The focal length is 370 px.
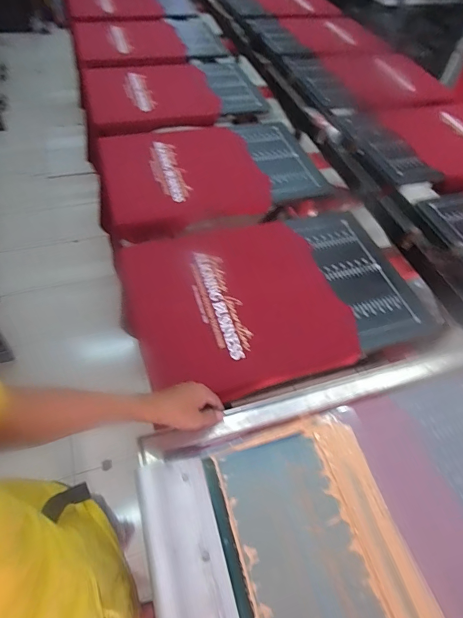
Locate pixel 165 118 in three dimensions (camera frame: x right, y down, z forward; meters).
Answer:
(-0.211, -0.609, 1.196)

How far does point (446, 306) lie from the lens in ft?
2.70

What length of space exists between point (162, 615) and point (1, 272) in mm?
1674

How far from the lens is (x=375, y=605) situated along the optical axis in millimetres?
491

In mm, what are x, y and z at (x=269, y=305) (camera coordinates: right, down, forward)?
(79, -7, 774)

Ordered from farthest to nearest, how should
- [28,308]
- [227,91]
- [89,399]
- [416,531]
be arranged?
1. [28,308]
2. [227,91]
3. [416,531]
4. [89,399]

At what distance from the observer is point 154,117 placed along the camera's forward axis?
3.873 ft

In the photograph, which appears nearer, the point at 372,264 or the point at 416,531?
the point at 416,531

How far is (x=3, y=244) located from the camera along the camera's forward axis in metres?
1.79

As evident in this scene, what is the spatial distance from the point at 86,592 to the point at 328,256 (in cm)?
74.6

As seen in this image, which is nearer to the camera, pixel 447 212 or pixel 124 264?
pixel 124 264

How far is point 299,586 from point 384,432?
27.4cm

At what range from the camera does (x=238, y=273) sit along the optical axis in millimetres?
825

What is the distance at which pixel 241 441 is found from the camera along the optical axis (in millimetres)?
606

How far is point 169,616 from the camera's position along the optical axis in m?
0.43

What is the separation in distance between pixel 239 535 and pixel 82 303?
146.8 centimetres

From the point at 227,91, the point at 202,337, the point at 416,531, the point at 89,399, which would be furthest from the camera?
the point at 227,91

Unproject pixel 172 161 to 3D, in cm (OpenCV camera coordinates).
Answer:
(-16.5, -41.0, 103.9)

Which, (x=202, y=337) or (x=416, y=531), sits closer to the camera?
(x=416, y=531)

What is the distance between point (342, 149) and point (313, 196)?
20.1 centimetres

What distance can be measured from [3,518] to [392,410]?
0.59m

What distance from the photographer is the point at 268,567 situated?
0.51m

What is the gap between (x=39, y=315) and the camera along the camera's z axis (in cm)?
170.9
